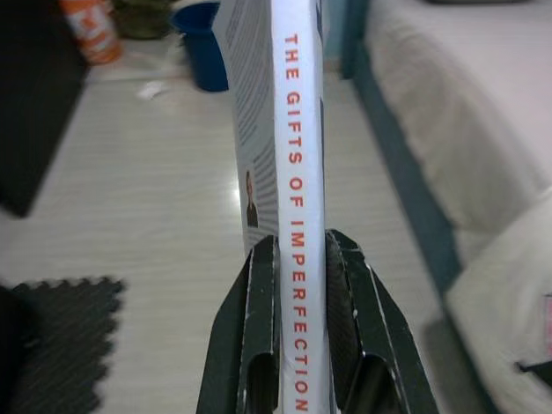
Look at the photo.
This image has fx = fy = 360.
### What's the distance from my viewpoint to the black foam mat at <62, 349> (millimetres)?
834 millimetres.

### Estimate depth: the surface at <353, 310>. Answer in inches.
Around 2.9 inches.

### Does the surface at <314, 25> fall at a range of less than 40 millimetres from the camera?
No

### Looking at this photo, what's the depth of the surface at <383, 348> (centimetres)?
Its depth is about 6.6 centimetres.

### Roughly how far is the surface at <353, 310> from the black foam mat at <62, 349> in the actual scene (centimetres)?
About 96.2 centimetres, straight-line.

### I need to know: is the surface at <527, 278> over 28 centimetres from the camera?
Yes

